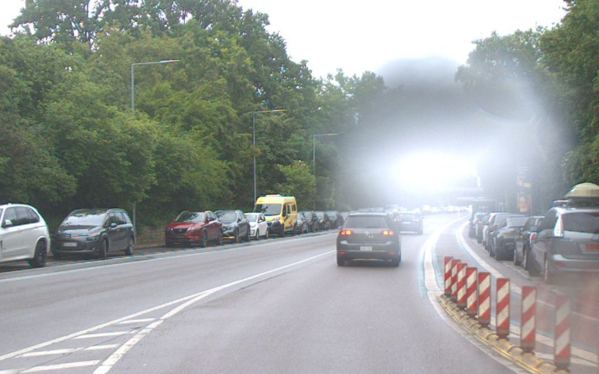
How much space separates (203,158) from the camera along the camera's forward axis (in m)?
52.3

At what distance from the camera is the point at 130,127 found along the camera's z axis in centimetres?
4019

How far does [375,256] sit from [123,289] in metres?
8.71

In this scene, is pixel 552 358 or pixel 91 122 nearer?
pixel 552 358

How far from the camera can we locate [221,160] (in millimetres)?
57667

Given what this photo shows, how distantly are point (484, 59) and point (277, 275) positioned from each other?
4819 centimetres

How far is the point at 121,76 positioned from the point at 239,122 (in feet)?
40.8

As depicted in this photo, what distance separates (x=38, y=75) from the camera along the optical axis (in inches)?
1626

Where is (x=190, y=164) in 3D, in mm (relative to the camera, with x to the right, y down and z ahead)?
(-5447, -1087, 48336)

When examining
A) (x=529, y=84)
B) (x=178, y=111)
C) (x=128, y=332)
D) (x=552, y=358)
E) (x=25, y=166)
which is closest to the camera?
(x=552, y=358)

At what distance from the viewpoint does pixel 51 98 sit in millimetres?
41058

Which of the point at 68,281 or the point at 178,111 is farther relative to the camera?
the point at 178,111

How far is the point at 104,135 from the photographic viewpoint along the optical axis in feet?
126

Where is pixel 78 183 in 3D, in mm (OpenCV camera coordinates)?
(-8562, -109, 37417)

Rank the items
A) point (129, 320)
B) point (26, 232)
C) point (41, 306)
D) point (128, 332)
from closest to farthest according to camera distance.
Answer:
point (128, 332) < point (129, 320) < point (41, 306) < point (26, 232)

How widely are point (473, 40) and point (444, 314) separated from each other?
53.4 m

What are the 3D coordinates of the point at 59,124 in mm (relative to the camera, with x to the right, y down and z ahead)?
(-9428, -2346, 37879)

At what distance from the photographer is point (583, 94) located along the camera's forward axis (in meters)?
48.6

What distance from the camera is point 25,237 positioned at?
26.6 m

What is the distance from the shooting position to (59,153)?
125 ft

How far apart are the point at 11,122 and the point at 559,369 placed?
3096 centimetres

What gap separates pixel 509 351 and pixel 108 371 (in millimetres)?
3996

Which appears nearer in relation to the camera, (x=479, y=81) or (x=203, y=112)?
(x=203, y=112)
